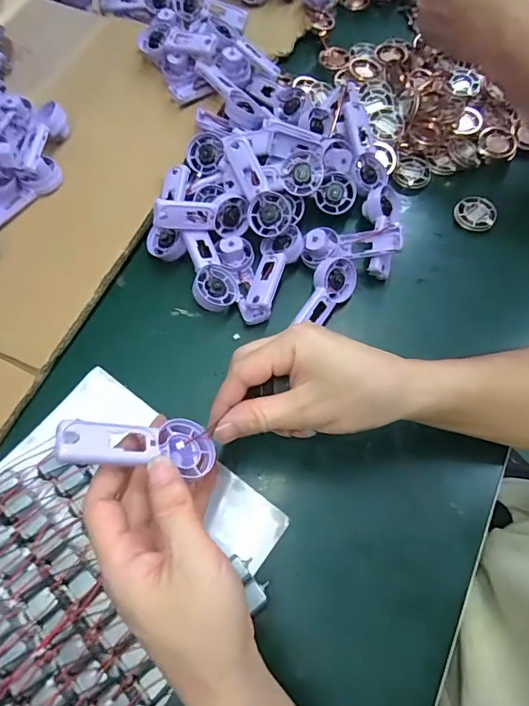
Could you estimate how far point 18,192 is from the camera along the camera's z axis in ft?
1.46

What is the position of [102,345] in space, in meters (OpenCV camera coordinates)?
(-0.146, -0.006, 0.404)

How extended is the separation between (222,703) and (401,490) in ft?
0.64

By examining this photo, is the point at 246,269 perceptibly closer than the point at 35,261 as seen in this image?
Yes

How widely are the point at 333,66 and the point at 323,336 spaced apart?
0.43 metres

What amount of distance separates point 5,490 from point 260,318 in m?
0.24

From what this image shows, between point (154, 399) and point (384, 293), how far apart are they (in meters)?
0.24

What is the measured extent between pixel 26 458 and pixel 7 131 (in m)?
0.34

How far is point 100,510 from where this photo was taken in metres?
0.24

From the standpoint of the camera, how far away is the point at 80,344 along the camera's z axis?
15.91 inches

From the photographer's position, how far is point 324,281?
40.0 cm

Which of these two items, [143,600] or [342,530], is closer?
[143,600]

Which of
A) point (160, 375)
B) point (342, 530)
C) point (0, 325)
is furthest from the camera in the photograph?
point (0, 325)

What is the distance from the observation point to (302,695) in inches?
11.52

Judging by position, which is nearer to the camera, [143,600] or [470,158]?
[143,600]

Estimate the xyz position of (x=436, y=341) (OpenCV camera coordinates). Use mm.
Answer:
(165, -11, 429)

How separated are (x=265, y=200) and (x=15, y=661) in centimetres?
40.0

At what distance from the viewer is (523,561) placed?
32.7 centimetres

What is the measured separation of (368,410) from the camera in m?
0.27

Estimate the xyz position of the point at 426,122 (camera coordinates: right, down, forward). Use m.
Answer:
(0.171, -0.244, 0.474)

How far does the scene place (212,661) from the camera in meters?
0.22

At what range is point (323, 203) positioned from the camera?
0.45 meters

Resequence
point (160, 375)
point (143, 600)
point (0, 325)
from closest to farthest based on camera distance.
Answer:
1. point (143, 600)
2. point (160, 375)
3. point (0, 325)
